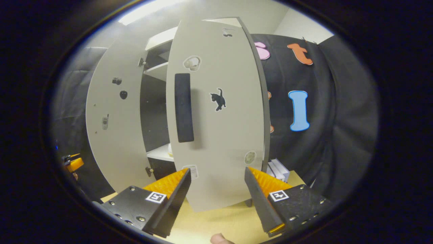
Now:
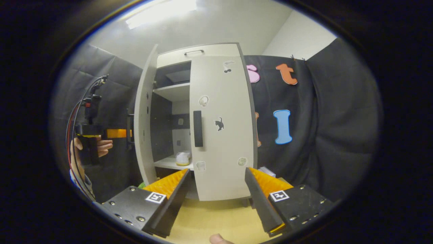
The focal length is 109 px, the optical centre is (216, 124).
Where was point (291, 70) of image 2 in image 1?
[304, 50]
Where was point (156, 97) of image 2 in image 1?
[147, 79]
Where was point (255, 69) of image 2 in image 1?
[264, 47]
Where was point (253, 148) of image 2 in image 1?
[264, 135]
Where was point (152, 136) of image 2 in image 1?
[142, 122]
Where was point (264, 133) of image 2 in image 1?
[277, 117]
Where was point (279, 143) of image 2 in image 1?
[294, 130]
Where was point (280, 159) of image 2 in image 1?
[295, 150]
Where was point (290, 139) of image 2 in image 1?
[307, 125]
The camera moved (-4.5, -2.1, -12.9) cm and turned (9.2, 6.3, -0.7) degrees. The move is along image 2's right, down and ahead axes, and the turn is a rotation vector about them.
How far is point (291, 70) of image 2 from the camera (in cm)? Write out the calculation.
Same point in image 1: (304, 50)
Lens distortion: too large to triangulate
Depth ~ 81.1 cm
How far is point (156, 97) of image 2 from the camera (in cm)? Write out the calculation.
Same point in image 1: (147, 79)
Lens distortion: too large to triangulate
Depth ~ 58.2 cm
